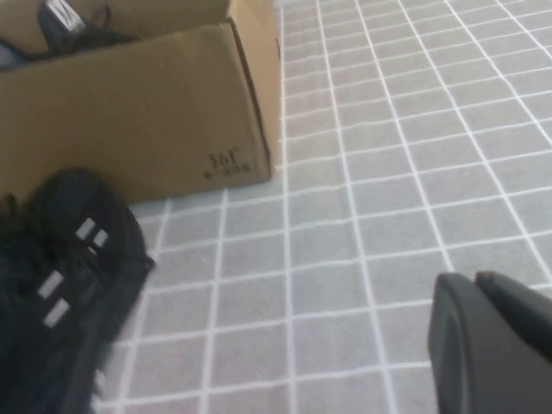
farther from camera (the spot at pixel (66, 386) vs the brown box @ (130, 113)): The brown box @ (130, 113).
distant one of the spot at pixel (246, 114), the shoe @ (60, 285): The spot at pixel (246, 114).
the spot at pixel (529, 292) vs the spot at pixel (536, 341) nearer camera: The spot at pixel (536, 341).
